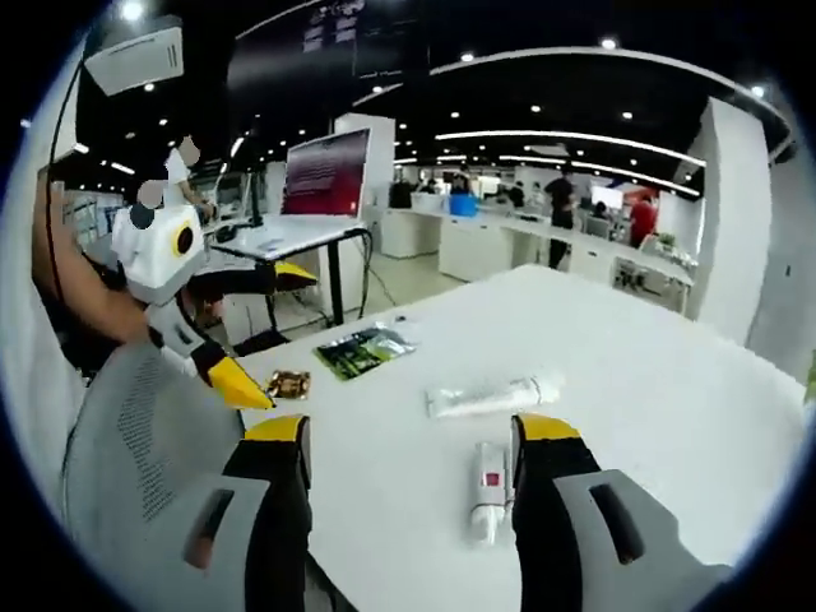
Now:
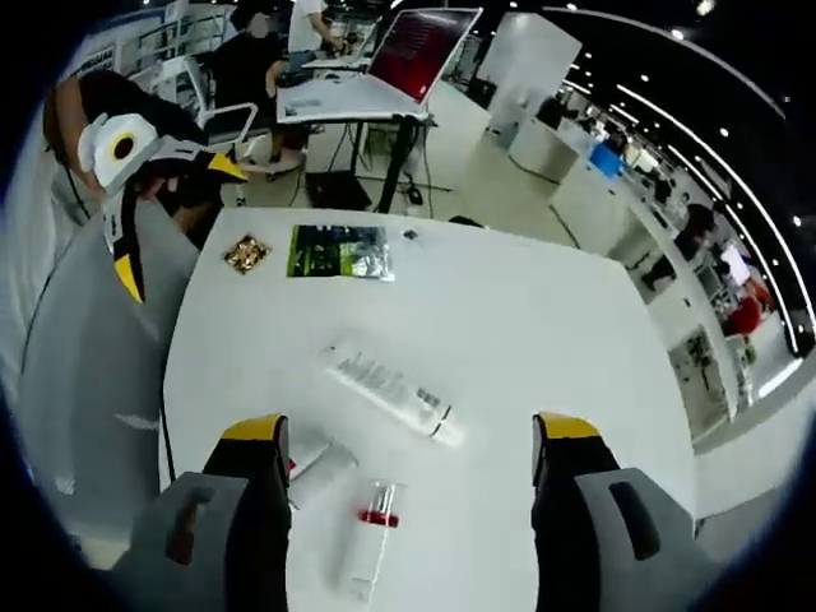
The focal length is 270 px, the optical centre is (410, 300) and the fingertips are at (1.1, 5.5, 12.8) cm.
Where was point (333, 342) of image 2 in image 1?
[427, 398]
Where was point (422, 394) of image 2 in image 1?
[512, 382]
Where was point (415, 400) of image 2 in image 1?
[512, 388]
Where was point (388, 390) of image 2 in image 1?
[495, 392]
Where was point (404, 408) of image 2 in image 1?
[514, 396]
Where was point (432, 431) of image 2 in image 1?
[538, 396]
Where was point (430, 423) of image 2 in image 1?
[533, 392]
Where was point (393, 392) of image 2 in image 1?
[499, 394]
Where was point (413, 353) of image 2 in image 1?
[481, 369]
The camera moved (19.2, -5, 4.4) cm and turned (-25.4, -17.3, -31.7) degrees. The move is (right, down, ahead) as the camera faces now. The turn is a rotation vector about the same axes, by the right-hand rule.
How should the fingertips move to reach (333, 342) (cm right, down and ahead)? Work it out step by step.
In image 1: (427, 398)
Lens distortion: small
Corrected for the turn = (427, 398) rotated by (25.4, 17.3, 31.7) degrees = (484, 297)
Shift in x = 484 - 333 = 151 px
Pixels from centre = 484 - 410 = 74 px
Depth = (focal length * move right - pixels from centre * move ahead) / shift = (270 * 19.2 - 74 * 4.4) / 151 = (5184 - 325.6) / 151 = 4858.4 / 151 = 32.2 cm
Right of the camera: about -9.5 cm
Down from the camera: about 5.1 cm
Offset = (right, down, depth) - fingertips = (-9.5, 5.1, 32.2) - (1.1, 5.5, 12.8) = (-10.6, -0.4, 19.4) cm
Between the fingers? no
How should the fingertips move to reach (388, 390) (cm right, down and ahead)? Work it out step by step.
In image 1: (495, 392)
Lens distortion: small
Corrected for the turn = (495, 392) rotated by (25.4, 17.3, 31.7) degrees = (547, 332)
Shift in x = 547 - 388 = 159 px
Pixels from centre = 547 - 410 = 137 px
Depth = (focal length * move right - pixels from centre * move ahead) / shift = (270 * 19.2 - 137 * 4.4) / 159 = (5184 - 602.8) / 159 = 4581.2 / 159 = 28.8 cm
Right of the camera: about -2.5 cm
Down from the camera: about 10.0 cm
Offset = (right, down, depth) - fingertips = (-2.5, 10.0, 28.8) - (1.1, 5.5, 12.8) = (-3.6, 4.5, 16.0) cm
Between the fingers? no
